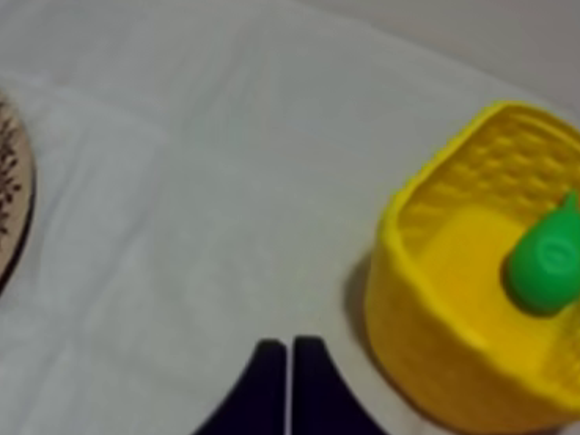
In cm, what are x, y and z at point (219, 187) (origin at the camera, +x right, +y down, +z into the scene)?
(-4.9, -2.1, 42.1)

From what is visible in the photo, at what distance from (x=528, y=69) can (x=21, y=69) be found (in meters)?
0.47

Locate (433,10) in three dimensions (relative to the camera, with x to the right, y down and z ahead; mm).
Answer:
(135, -198, 547)

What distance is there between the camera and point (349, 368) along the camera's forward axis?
366 millimetres

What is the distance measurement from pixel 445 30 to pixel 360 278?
28.9cm

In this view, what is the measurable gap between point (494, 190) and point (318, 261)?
0.491 ft

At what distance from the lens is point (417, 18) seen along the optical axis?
0.56 metres

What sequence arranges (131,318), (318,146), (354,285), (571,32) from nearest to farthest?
(131,318) < (354,285) < (318,146) < (571,32)

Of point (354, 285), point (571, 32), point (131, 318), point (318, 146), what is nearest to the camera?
point (131, 318)

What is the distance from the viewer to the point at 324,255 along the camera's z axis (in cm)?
40.8

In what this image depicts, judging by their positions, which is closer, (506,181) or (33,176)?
(33,176)

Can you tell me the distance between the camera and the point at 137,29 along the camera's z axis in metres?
0.50

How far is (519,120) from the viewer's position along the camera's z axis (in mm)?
394

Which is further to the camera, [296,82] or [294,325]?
[296,82]

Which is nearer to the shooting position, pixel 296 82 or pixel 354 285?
pixel 354 285

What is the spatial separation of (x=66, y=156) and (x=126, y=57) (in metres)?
0.11

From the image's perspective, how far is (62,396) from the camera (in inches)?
12.39

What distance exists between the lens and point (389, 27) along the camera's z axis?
1.862 ft

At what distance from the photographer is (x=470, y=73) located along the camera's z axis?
22.01 inches

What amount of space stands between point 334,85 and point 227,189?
147 mm

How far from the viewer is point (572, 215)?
403 millimetres

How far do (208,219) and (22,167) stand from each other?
131 mm

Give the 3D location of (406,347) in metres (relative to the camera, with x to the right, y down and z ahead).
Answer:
(0.062, 0.070, 0.320)
